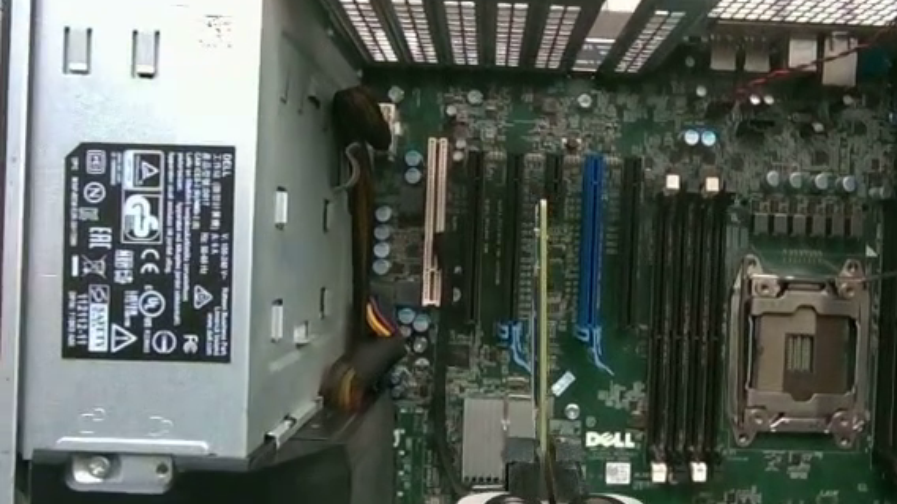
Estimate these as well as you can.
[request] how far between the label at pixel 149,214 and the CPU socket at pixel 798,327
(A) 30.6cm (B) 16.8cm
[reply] (A)
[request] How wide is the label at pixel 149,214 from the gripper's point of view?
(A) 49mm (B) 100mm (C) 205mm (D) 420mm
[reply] (A)
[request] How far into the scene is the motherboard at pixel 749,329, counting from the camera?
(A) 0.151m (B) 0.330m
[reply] (B)
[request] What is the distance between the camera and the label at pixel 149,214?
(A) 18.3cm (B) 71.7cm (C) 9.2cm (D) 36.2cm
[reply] (A)
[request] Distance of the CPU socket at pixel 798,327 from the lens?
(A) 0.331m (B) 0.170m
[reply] (A)
